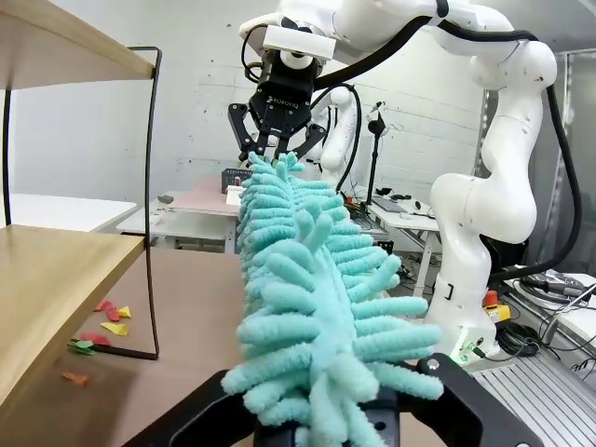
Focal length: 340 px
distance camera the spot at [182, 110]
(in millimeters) 3051 millimeters, roughly.
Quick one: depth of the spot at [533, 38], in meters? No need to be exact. Somewhere near 0.47 meters.
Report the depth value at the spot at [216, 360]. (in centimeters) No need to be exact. That's 40 centimeters.
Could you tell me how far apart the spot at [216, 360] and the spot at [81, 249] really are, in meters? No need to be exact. The distance is about 0.22 meters.
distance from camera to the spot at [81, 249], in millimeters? It's 280 millimeters away.
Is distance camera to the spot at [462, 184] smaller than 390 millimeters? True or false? False
